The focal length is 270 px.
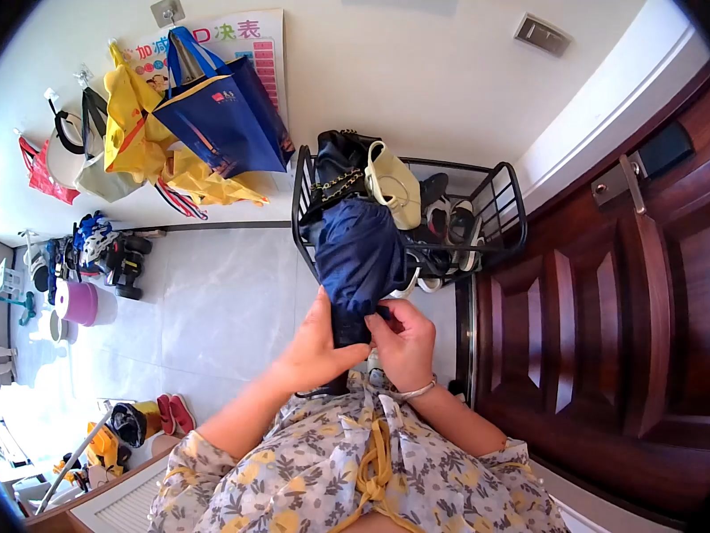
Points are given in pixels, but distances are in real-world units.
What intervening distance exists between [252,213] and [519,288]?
1.179m

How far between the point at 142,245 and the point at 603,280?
6.972 ft

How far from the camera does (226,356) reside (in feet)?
4.138

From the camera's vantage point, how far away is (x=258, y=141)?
0.604 meters

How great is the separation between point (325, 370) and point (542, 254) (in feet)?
3.008

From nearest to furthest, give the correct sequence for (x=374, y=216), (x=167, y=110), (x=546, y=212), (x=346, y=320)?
1. (x=374, y=216)
2. (x=346, y=320)
3. (x=167, y=110)
4. (x=546, y=212)

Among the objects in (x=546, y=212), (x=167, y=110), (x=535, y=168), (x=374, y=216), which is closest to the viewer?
(x=374, y=216)

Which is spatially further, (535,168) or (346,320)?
(535,168)

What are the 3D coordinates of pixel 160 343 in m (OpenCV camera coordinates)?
(-1.134, 0.439, 1.243)

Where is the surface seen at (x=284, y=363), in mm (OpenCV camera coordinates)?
(-72, 99, 259)

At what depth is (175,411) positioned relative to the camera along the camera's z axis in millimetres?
1082

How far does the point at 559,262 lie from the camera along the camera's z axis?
715 millimetres

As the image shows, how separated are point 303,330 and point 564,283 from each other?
0.828 meters

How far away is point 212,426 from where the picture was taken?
0.241 m

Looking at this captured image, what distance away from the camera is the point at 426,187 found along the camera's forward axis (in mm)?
850

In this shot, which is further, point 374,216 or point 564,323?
point 564,323

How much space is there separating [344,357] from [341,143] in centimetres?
53.6

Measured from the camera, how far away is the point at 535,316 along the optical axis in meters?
0.819

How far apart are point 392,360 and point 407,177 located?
0.529 m

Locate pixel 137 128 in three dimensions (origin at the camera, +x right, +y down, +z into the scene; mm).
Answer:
(-524, -338, 433)

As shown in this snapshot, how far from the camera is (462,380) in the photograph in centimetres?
125.2

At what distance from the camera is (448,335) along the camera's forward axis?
1290mm

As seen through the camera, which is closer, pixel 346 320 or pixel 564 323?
pixel 346 320
